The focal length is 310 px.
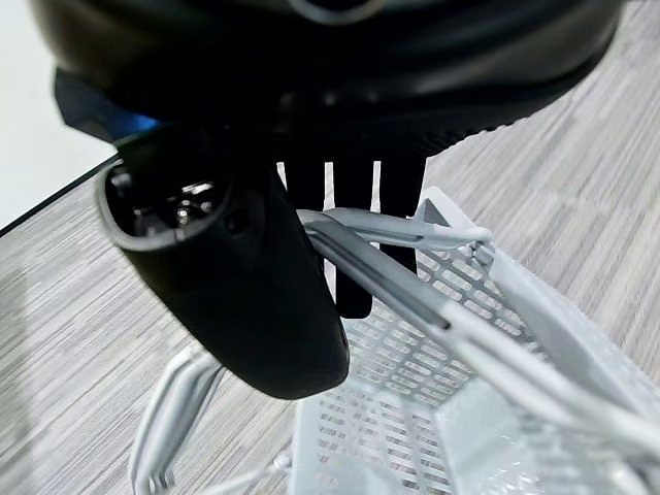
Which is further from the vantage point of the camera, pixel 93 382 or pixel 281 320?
pixel 93 382

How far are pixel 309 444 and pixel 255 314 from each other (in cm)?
26.1

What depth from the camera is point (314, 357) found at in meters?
0.085

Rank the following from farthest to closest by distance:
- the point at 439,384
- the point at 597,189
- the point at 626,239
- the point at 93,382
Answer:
1. the point at 93,382
2. the point at 597,189
3. the point at 626,239
4. the point at 439,384

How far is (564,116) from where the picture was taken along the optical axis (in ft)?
3.455

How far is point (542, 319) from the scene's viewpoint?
122 millimetres

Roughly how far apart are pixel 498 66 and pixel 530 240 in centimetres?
85.7

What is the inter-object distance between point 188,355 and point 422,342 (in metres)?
0.272

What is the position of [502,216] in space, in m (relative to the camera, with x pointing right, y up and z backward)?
(0.471, 0.109, -0.850)

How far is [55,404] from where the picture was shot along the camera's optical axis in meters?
0.954

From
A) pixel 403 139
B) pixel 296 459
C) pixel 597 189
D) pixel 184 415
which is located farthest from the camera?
pixel 597 189

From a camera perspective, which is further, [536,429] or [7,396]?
[7,396]

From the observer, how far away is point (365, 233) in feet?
0.339

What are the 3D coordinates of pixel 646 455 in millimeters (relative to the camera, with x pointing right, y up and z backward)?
(112, -71, -107)

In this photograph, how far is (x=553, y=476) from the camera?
11.25 inches

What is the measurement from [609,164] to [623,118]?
0.245 meters

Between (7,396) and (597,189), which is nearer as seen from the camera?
(597,189)

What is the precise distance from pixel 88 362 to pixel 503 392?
132.0cm

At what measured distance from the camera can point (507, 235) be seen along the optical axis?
803 mm

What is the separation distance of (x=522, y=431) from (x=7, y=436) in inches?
54.36

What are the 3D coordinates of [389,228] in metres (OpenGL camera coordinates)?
(0.021, 0.010, -0.107)

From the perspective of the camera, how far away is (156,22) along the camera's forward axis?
0.043 meters

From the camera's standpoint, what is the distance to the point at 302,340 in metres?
0.079
